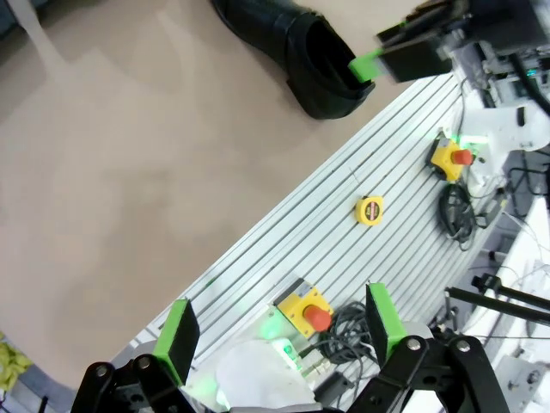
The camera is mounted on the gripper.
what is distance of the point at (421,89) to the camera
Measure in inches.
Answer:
26.5
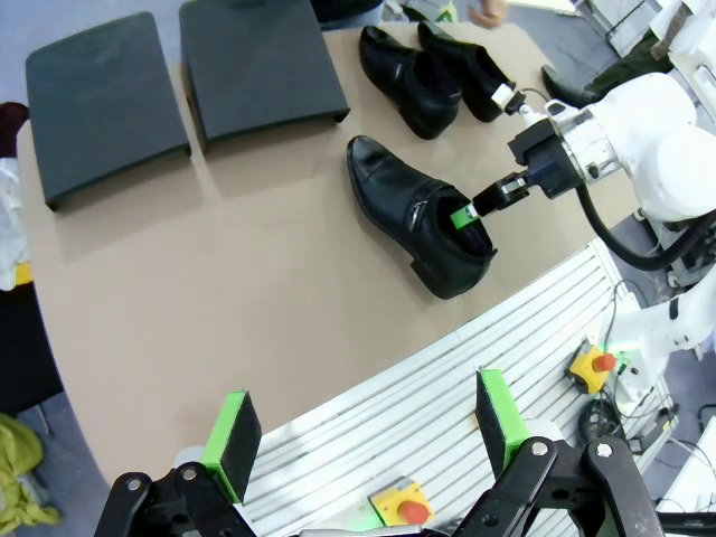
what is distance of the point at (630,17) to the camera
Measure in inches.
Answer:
109.1
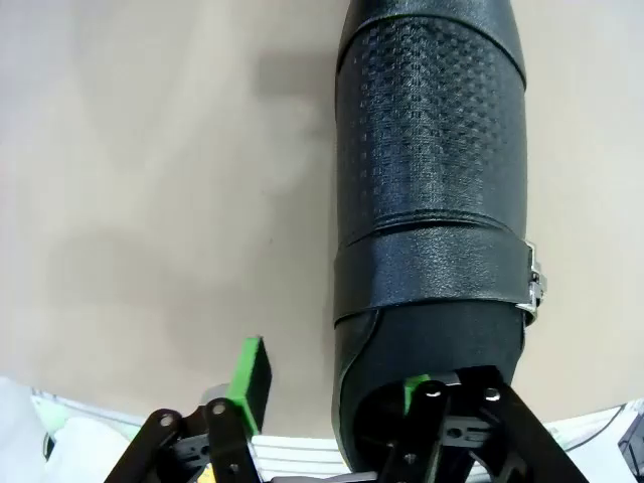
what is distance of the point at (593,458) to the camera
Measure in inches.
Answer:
16.5
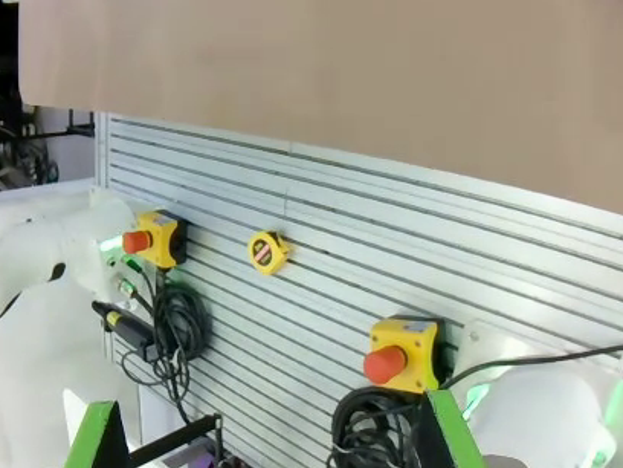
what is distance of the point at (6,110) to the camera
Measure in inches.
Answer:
109.8
